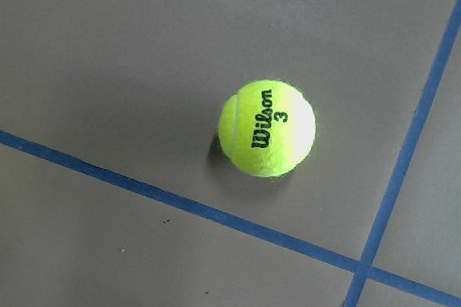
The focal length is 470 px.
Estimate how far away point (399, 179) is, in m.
0.37
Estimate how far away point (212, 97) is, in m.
0.37
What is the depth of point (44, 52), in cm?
36.9
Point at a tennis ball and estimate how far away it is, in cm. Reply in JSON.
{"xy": [267, 124], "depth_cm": 30.4}
